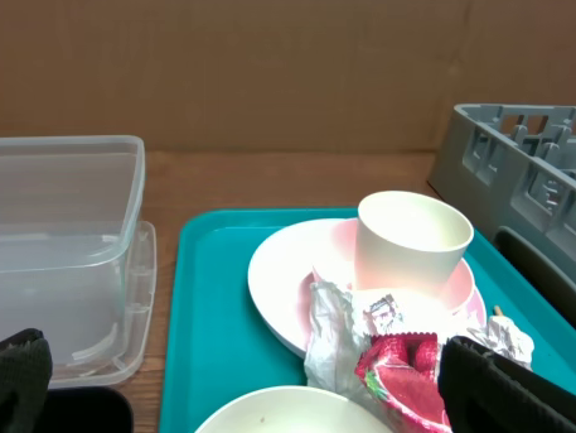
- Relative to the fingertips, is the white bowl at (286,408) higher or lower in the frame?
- lower
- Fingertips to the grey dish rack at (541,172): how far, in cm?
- 37.9 cm
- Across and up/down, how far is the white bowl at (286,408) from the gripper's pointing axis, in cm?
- right 2.2 cm; down 12.0 cm
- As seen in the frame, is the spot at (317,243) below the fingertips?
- no
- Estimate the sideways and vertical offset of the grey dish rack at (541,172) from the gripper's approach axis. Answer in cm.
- right 26.2 cm; down 5.9 cm
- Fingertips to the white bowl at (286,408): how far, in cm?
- 14.5 cm
